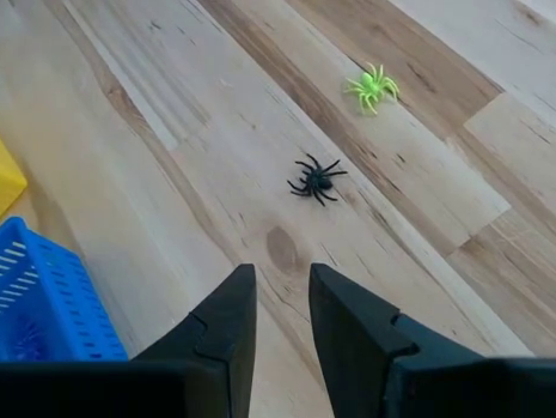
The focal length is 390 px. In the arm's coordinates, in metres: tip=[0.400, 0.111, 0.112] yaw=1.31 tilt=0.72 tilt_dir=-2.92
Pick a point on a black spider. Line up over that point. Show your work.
Black spider: pixel (318, 183)
Going straight down, the gripper lands at: (348, 298)
Gap right in the picture ≈ -0.013 m
Gap up in the picture ≈ 0.068 m
Picture right, in the arm's axes = (cos(yaw), sin(yaw)) = (cos(1.31), sin(1.31)) = (0.258, 0.966)
Picture up, in the arm's axes = (-sin(yaw), cos(yaw)) = (-0.966, 0.258)
Move = gap right × picture right + gap up × picture up = -0.013 × (0.258, 0.966) + 0.068 × (-0.966, 0.258) = (-0.069, 0.005) m
New position = tip + move = (0.400, 0.111) + (-0.069, 0.005) = (0.331, 0.116) m
Length of the move = √((-0.069)² + 0.005²) = 0.069 m
Lined up already (within 0.02 m)? 0.069 ≥ 0.02, so no
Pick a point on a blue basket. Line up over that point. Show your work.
Blue basket: pixel (12, 309)
Going straight down, the gripper lands at: (348, 298)
Gap right in the picture ≈ -0.239 m
Gap up in the picture ≈ -0.007 m
Picture right, in the arm's axes = (cos(yaw), sin(yaw)) = (cos(1.31), sin(1.31)) = (0.258, 0.966)
Picture up, in the arm's axes = (-sin(yaw), cos(yaw)) = (-0.966, 0.258)
Move = gap right × picture right + gap up × picture up = -0.239 × (0.258, 0.966) + (-0.007) × (-0.966, 0.258) = (-0.055, -0.233) m
New position = tip + move = (0.400, 0.111) + (-0.055, -0.233) = (0.345, -0.122) m
Length of the move = √((-0.055)² + (-0.233)²) = 0.239 m
Lined up already (within 0.02 m)? 0.239 ≥ 0.02, so no
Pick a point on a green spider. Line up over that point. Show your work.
Green spider: pixel (374, 85)
Going straight down, the gripper lands at: (348, 298)
Gap right in the picture ≈ 0.024 m
Gap up in the picture ≈ 0.127 m
Picture right, in the arm's axes = (cos(yaw), sin(yaw)) = (cos(1.31), sin(1.31)) = (0.258, 0.966)
Picture up, in the arm's axes = (-sin(yaw), cos(yaw)) = (-0.966, 0.258)
Move = gap right × picture right + gap up × picture up = 0.024 × (0.258, 0.966) + 0.127 × (-0.966, 0.258) = (-0.116, 0.056) m
New position = tip + move = (0.400, 0.111) + (-0.116, 0.056) = (0.284, 0.167) m
Length of the move = √((-0.116)² + 0.056²) = 0.129 m
Lined up already (within 0.02 m)? 0.129 ≥ 0.02, so no
